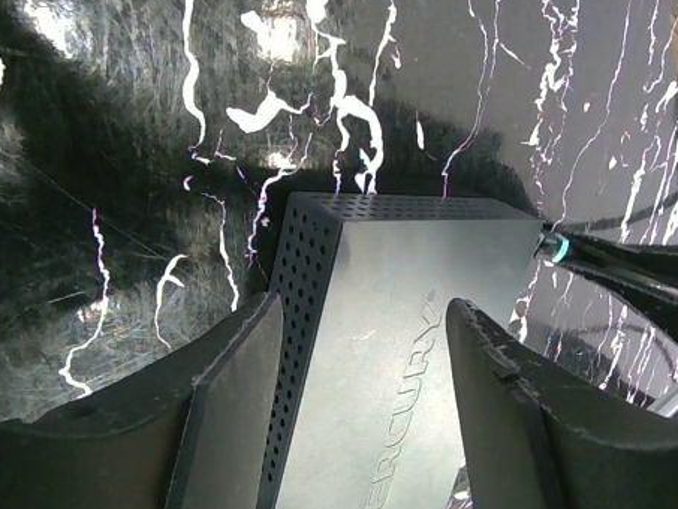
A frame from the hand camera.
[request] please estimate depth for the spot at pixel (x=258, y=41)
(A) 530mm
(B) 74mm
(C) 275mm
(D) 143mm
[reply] (D)
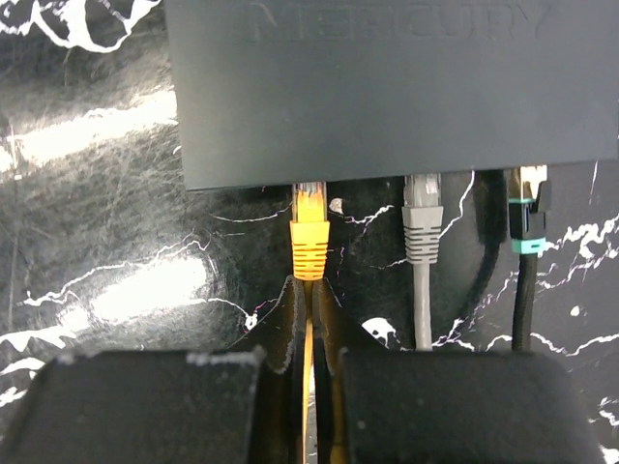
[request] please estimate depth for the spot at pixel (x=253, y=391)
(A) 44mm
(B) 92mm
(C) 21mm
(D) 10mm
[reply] (A)
